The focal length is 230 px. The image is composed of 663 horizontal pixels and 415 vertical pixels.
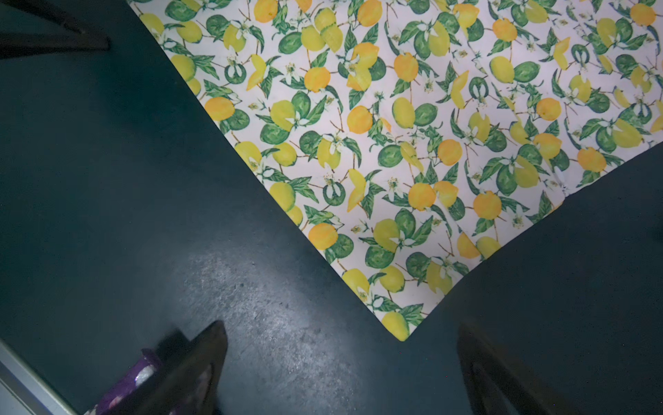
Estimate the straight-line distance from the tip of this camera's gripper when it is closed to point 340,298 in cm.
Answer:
10.6

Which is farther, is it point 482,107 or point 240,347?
point 482,107

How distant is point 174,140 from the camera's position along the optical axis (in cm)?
20.3

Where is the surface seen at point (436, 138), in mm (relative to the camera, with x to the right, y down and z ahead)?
(88, -53, 209)

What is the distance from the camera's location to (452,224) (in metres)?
0.204

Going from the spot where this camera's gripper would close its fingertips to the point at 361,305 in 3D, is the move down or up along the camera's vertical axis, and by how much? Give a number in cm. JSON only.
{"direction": "down", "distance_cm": 3.2}

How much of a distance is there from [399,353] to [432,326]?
0.035 meters

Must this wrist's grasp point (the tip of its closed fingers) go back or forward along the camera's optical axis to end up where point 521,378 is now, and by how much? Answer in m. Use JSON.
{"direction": "back", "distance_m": 0.030}

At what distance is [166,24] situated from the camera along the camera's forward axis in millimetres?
213

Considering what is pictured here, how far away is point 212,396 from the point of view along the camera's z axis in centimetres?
8.7

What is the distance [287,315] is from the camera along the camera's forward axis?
0.634 feet

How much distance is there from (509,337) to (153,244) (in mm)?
309

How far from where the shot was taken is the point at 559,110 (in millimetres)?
217

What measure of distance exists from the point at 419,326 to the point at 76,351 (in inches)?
10.91

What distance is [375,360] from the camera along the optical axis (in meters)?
0.192

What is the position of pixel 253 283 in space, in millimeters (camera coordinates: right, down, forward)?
(-72, 65, 195)

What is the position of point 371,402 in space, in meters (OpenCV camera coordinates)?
(0.027, 0.154, 0.190)

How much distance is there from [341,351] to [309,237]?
0.303 feet

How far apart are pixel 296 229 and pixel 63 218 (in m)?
0.196

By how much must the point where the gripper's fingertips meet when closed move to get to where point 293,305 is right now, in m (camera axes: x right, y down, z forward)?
(-0.037, 0.031, 0.100)

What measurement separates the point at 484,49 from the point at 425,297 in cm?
22.1

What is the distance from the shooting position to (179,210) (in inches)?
7.80

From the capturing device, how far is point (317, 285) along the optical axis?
19.7cm
